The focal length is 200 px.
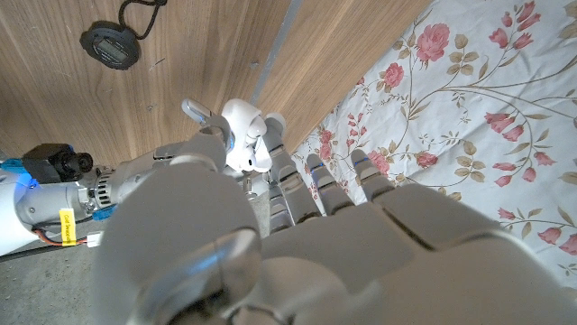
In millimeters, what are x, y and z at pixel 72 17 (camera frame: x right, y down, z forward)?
(-277, -180, 264)

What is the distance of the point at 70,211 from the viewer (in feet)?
0.61

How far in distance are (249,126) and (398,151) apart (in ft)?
1.43

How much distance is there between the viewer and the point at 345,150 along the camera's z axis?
0.62 meters

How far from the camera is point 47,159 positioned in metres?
0.17

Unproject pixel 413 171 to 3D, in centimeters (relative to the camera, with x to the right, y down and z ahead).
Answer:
(29.6, 1.0, 45.9)

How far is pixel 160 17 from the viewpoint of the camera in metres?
0.29

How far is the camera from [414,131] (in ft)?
1.47

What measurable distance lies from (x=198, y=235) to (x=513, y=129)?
18.94 inches

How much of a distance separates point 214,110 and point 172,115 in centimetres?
9.0

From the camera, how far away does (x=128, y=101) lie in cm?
39.3

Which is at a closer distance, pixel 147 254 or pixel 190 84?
pixel 147 254

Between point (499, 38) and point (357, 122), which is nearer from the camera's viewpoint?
point (499, 38)

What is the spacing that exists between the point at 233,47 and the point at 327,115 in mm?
387

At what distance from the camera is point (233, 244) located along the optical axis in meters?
0.05

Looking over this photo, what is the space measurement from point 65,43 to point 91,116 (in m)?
0.15

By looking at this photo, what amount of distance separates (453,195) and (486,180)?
5.5cm

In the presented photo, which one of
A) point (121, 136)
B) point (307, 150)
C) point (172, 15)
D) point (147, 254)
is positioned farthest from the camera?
point (307, 150)

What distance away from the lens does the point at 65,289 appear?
58.4 cm

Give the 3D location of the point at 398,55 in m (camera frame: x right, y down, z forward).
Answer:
(0.262, -0.234, 0.460)

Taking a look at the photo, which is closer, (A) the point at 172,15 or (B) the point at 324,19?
(A) the point at 172,15

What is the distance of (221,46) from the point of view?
0.35 meters

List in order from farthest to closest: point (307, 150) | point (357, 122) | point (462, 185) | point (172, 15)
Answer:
1. point (307, 150)
2. point (357, 122)
3. point (462, 185)
4. point (172, 15)
